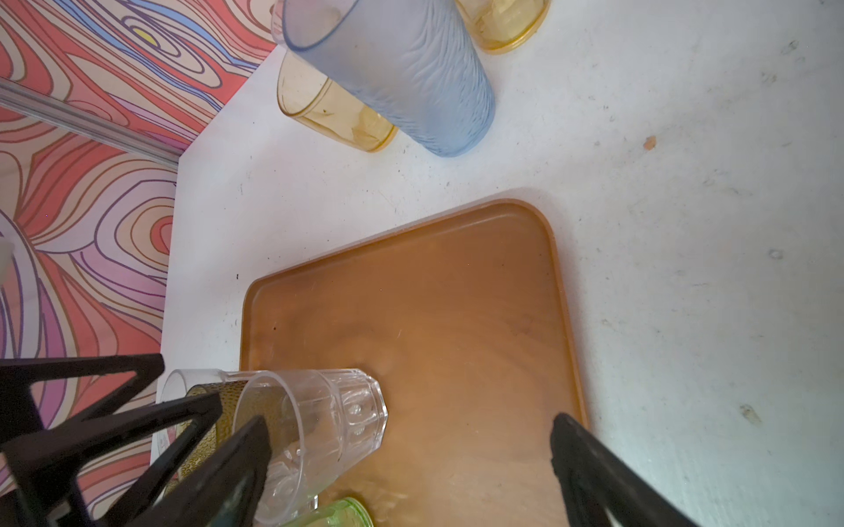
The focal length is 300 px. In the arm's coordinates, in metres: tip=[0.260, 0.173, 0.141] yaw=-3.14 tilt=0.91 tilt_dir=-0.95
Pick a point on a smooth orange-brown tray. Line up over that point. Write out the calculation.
Smooth orange-brown tray: at (435, 308)
Spot straight below the gripper: (517, 382)
Error right in the image ≈ -0.059 m
Error up in the image ≈ 0.048 m
Image right, in the arm's axes = (cos(yaw), sin(yaw)) = (cos(-3.14), sin(-3.14)) = (-1.000, -0.002)
Image up, in the arm's axes = (-sin(yaw), cos(yaw)) = (0.002, -1.000)
Move = error right × image right + error up × image up = -0.059 × (-1.000, -0.002) + 0.048 × (0.002, -1.000) = (0.059, -0.048) m
Goal = tip + move = (0.260, 0.173) + (0.059, -0.048) = (0.319, 0.125) m
Length of the move = √(0.059² + (-0.048)²) = 0.076 m
Lined up before moving (within 0.02 m)? 0.076 ≥ 0.02, so no
